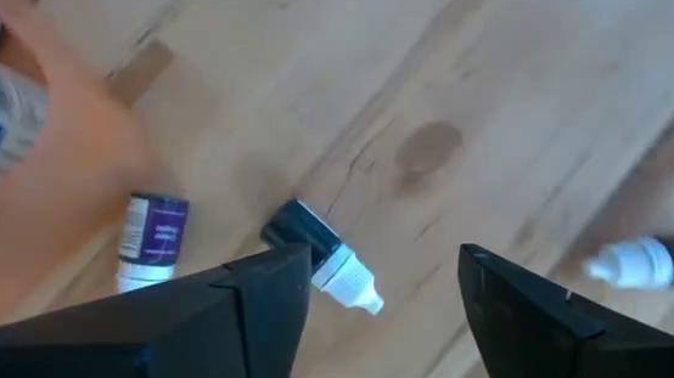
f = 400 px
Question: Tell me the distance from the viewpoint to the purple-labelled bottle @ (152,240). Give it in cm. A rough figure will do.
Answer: around 13 cm

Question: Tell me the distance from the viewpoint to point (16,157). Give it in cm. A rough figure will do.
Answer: around 9 cm

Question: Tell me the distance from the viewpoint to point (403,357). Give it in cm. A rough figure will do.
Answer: around 14 cm

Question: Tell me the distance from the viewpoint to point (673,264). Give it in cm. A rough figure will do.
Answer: around 13 cm

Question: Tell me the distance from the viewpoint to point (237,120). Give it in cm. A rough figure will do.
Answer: around 15 cm

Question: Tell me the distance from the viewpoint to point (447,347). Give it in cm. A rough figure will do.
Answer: around 14 cm

